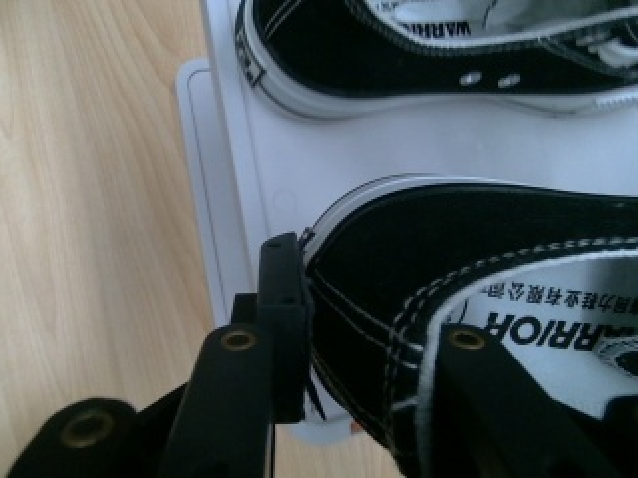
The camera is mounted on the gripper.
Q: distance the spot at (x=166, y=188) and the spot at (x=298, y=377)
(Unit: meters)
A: approximately 0.280 meters
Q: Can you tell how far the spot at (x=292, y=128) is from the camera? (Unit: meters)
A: approximately 0.189 meters
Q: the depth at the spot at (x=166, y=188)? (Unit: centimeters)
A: approximately 32.9 centimeters
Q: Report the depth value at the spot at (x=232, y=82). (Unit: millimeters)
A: approximately 179 millimeters
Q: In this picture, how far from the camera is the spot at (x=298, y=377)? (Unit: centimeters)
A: approximately 8.2 centimeters
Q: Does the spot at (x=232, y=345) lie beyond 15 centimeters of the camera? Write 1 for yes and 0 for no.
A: 0
